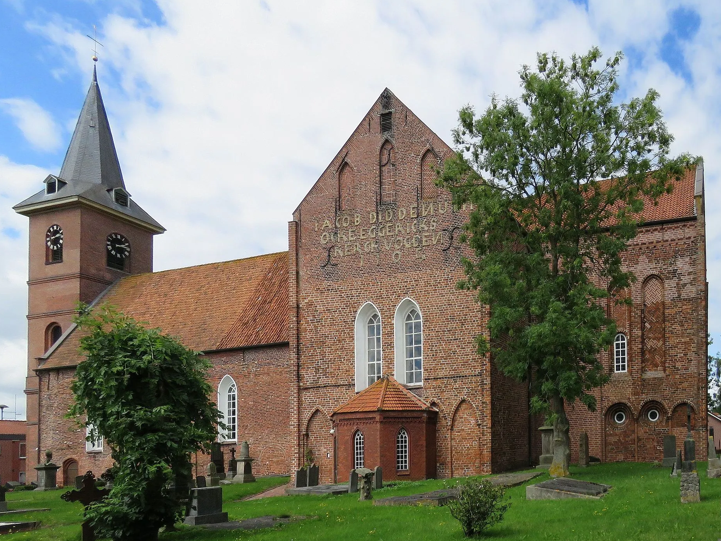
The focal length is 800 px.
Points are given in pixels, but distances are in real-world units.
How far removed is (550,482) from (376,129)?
17013 mm

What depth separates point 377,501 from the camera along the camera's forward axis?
19072 millimetres

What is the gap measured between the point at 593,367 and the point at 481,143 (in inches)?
300

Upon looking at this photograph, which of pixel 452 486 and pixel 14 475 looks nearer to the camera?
pixel 452 486

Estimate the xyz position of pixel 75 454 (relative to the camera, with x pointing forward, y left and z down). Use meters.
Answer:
(38.76, 13.75, 8.88)

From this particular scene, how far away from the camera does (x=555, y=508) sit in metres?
15.6

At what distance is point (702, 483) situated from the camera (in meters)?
18.2

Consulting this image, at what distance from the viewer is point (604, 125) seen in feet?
79.3

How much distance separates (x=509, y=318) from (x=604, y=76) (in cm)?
788

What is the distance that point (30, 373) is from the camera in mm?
44603

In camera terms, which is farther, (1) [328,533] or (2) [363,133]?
(2) [363,133]

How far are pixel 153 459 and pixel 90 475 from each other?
248 centimetres

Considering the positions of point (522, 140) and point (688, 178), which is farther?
point (688, 178)

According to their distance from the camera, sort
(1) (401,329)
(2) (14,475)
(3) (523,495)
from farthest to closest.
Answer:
(2) (14,475), (1) (401,329), (3) (523,495)

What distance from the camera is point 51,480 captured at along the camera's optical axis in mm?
35250

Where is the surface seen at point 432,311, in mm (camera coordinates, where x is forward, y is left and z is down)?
(28954, -2604, 1473)

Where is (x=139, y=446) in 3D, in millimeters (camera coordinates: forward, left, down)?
(14969, 4123, 3272)

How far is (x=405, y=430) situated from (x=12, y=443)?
49.5 metres

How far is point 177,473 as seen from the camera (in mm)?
15669

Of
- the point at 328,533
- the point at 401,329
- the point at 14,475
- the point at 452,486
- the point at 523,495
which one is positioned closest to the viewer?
the point at 328,533

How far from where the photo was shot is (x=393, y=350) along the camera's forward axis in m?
29.6

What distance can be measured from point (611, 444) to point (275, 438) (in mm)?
13401

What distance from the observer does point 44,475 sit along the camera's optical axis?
35129 mm
